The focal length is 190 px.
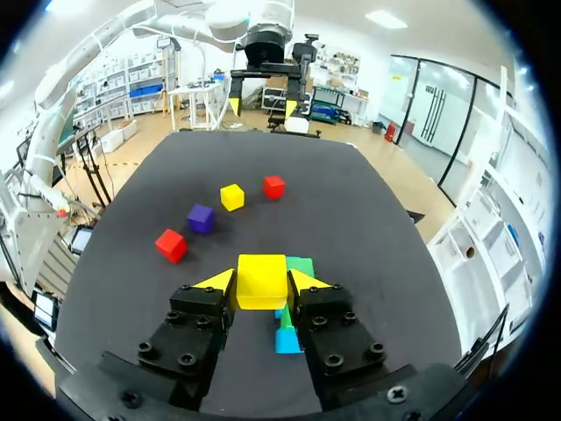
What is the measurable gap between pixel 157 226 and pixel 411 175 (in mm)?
3361

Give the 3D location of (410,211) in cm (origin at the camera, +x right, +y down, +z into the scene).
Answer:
(65.8, 3.5, 67.3)

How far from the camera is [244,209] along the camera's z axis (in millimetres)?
321

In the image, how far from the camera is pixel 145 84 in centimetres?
297.9

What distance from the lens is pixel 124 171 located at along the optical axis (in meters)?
1.654

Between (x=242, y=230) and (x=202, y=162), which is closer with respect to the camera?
(x=242, y=230)

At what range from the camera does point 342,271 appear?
0.805 ft

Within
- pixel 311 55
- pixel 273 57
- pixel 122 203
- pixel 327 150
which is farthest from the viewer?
pixel 311 55

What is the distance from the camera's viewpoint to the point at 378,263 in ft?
0.844

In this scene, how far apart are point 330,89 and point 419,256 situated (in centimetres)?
419.1

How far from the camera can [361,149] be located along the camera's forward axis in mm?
2745

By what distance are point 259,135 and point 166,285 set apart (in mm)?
512

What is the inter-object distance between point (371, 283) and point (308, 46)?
2511 mm

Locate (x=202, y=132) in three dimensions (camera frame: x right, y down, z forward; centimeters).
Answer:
(-22.5, -24.5, 56.8)

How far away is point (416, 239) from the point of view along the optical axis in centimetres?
30.1

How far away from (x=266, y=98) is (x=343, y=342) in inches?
150.01

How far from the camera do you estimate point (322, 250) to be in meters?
0.271

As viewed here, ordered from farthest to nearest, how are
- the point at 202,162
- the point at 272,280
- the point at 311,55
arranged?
the point at 311,55 > the point at 202,162 > the point at 272,280

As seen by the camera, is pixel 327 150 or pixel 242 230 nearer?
pixel 242 230

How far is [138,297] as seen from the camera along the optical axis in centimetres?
17.4

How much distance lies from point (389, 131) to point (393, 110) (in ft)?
2.049

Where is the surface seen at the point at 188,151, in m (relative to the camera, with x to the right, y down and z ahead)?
(-0.219, -0.144, 0.458)

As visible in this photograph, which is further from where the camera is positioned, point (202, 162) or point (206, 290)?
point (202, 162)
